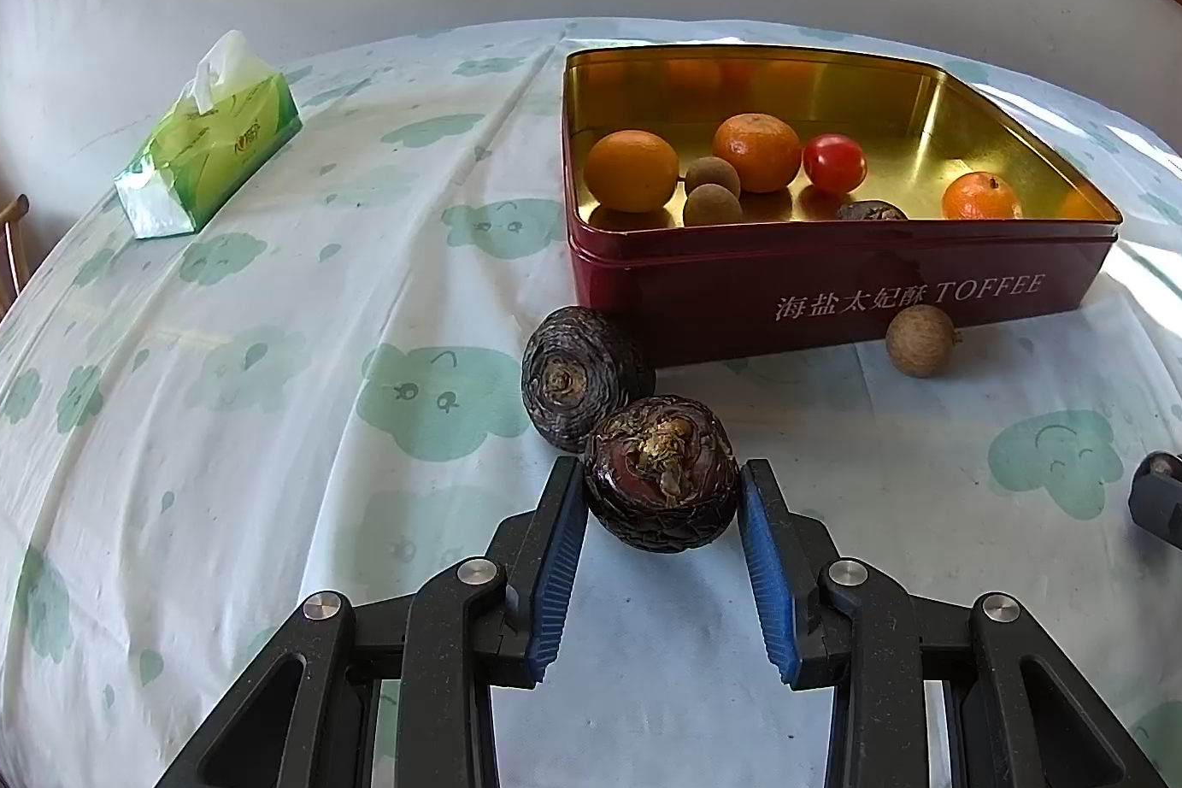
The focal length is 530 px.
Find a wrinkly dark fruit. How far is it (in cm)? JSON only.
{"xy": [583, 367], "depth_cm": 13.3}
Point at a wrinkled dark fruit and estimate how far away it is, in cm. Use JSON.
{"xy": [659, 460], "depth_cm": 10.8}
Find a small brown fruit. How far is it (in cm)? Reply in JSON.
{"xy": [920, 337], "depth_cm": 15.4}
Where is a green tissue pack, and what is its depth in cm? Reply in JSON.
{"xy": [232, 117], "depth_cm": 24.4}
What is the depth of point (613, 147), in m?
0.205
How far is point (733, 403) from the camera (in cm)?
15.8
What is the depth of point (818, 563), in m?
0.084
